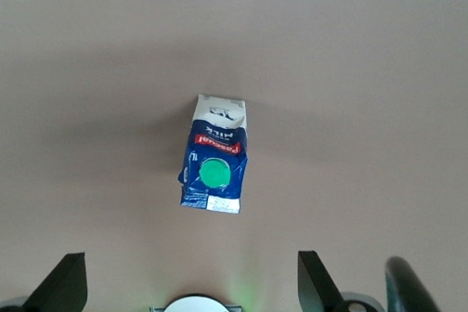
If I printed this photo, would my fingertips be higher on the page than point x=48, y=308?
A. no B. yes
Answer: B
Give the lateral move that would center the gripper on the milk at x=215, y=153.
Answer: Right: 1.3 cm.
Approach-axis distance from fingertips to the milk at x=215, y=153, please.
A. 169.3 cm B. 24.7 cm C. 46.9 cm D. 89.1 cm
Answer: B
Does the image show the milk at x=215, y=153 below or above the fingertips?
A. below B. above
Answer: B
